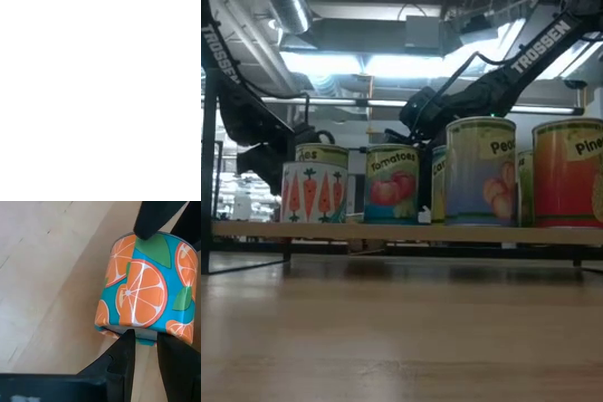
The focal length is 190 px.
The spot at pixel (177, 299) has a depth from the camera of 91 millimeters.
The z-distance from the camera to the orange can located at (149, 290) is 92 millimeters.
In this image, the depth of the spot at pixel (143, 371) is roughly 165 millimeters.
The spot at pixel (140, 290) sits 92 millimeters from the camera.
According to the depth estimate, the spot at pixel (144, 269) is 95 millimeters from the camera.
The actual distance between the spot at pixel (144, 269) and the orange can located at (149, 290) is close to 12 millimeters.
